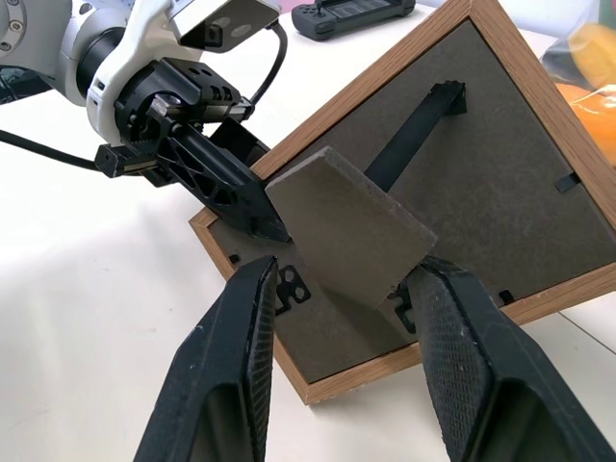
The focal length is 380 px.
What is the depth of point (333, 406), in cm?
21.2
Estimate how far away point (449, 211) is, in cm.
13.7
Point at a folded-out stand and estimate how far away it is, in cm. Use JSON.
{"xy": [351, 232], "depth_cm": 10.1}
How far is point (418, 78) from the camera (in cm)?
14.3
